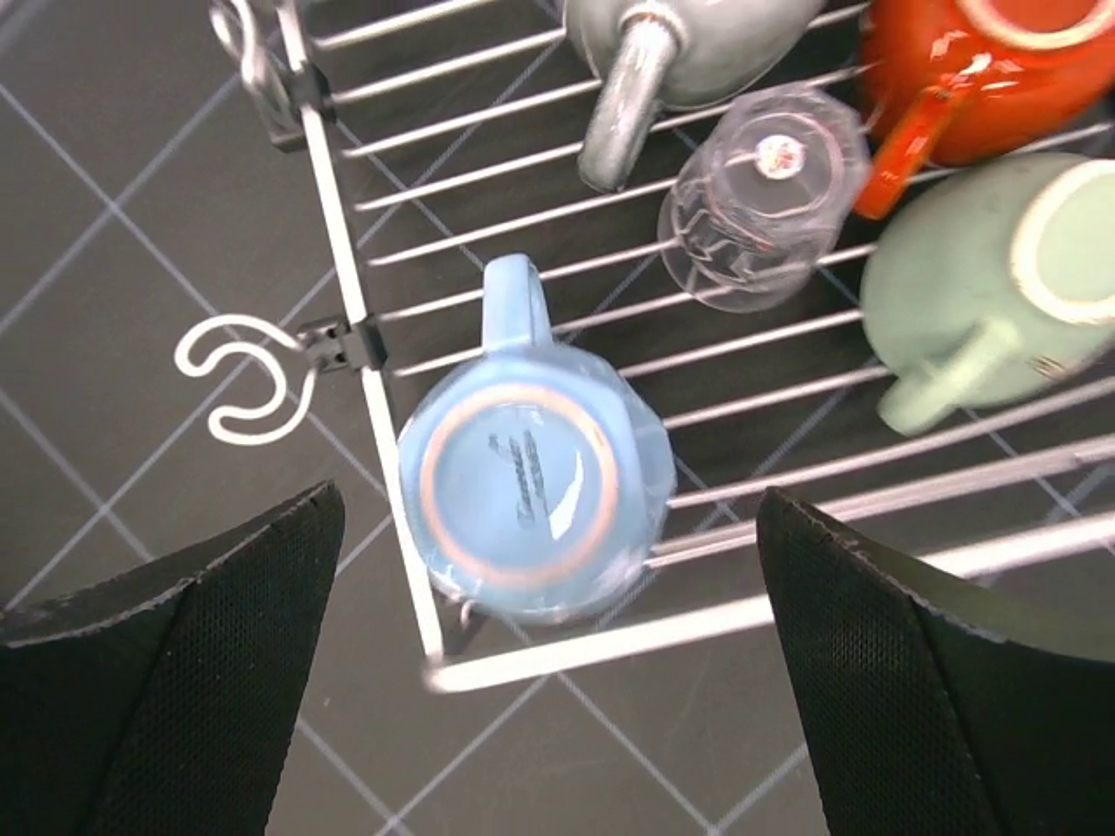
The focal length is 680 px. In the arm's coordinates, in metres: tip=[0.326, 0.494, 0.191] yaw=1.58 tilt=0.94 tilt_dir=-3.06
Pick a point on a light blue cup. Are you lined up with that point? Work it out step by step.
Light blue cup: pixel (530, 485)
Going straight down, the gripper lands at: (550, 497)
Gap right in the picture ≈ -0.005 m
Gap up in the picture ≈ 0.003 m
Picture right, in the arm's axes = (cos(yaw), sin(yaw)) = (cos(1.58), sin(1.58)) = (-0.009, 1.000)
Picture up, in the arm's axes = (-sin(yaw), cos(yaw)) = (-1.000, -0.009)
Move = gap right × picture right + gap up × picture up = -0.005 × (-0.009, 1.000) + 0.003 × (-1.000, -0.009) = (-0.003, -0.005) m
New position = tip + move = (0.326, 0.494) + (-0.003, -0.005) = (0.323, 0.489) m
Distance to move = √((-0.003)² + (-0.005)²) = 0.006 m
Lined up (within 0.02 m)? 0.006 < 0.02, so yes
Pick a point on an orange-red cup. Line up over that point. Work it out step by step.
Orange-red cup: pixel (976, 70)
Going straight down, the gripper lands at: (550, 497)
Gap right in the picture ≈ 0.126 m
Gap up in the picture ≈ 0.132 m
Picture right, in the arm's axes = (cos(yaw), sin(yaw)) = (cos(1.58), sin(1.58)) = (-0.009, 1.000)
Picture up, in the arm's axes = (-sin(yaw), cos(yaw)) = (-1.000, -0.009)
Move = gap right × picture right + gap up × picture up = 0.126 × (-0.009, 1.000) + 0.132 × (-1.000, -0.009) = (-0.133, 0.125) m
New position = tip + move = (0.326, 0.494) + (-0.133, 0.125) = (0.193, 0.619) m
Distance to move = √((-0.133)² + 0.125²) = 0.183 m
Already lined up (within 0.02 m)? 0.183 ≥ 0.02, so no
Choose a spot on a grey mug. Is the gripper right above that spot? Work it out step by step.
Grey mug: pixel (671, 53)
Going straight down, the gripper lands at: (550, 497)
Gap right in the picture ≈ 0.030 m
Gap up in the picture ≈ 0.131 m
Picture right, in the arm's axes = (cos(yaw), sin(yaw)) = (cos(1.58), sin(1.58)) = (-0.009, 1.000)
Picture up, in the arm's axes = (-sin(yaw), cos(yaw)) = (-1.000, -0.009)
Move = gap right × picture right + gap up × picture up = 0.030 × (-0.009, 1.000) + 0.131 × (-1.000, -0.009) = (-0.131, 0.029) m
New position = tip + move = (0.326, 0.494) + (-0.131, 0.029) = (0.195, 0.523) m
Distance to move = √((-0.131)² + 0.029²) = 0.134 m
Lined up (within 0.02 m)? 0.134 ≥ 0.02, so no
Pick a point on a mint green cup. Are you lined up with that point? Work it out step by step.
Mint green cup: pixel (993, 277)
Going straight down, the gripper lands at: (550, 497)
Gap right in the picture ≈ 0.130 m
Gap up in the picture ≈ 0.066 m
Picture right, in the arm's axes = (cos(yaw), sin(yaw)) = (cos(1.58), sin(1.58)) = (-0.009, 1.000)
Picture up, in the arm's axes = (-sin(yaw), cos(yaw)) = (-1.000, -0.009)
Move = gap right × picture right + gap up × picture up = 0.130 × (-0.009, 1.000) + 0.066 × (-1.000, -0.009) = (-0.067, 0.129) m
New position = tip + move = (0.326, 0.494) + (-0.067, 0.129) = (0.259, 0.623) m
Distance to move = √((-0.067)² + 0.129²) = 0.145 m
Lined up (within 0.02 m)? 0.145 ≥ 0.02, so no
